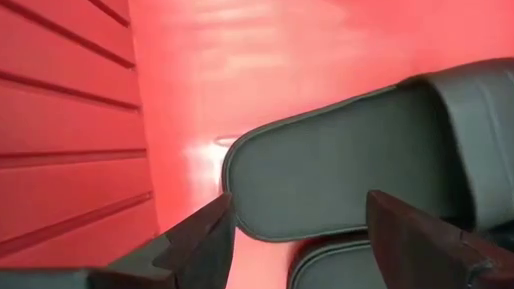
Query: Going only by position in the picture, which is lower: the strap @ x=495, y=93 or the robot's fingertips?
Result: In the picture, the robot's fingertips appear lower than the strap @ x=495, y=93.
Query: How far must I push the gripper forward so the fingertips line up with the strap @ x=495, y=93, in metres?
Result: Counting only the direction the gripper points, the strap @ x=495, y=93 is ahead of the jaw tips by 0.080 metres.
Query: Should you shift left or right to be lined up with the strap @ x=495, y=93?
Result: Relative to my fingers, the strap @ x=495, y=93 is on my right.
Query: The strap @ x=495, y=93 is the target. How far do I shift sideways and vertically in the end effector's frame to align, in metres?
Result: In the end effector's frame, pointing the fingers straight at the strap @ x=495, y=93 calls for a shift of 0.111 metres to the right and 0.025 metres up.
